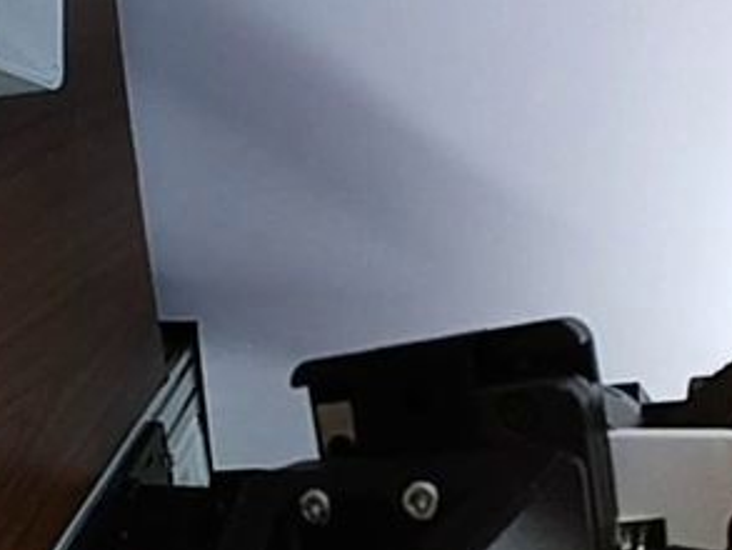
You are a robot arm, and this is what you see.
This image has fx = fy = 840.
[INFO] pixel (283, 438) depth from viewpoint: 76.0 centimeters
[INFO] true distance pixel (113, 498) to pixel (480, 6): 45.5 centimeters
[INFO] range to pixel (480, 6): 62.9 centimeters
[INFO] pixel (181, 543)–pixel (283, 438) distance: 23.0 centimeters
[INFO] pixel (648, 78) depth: 63.4 centimeters
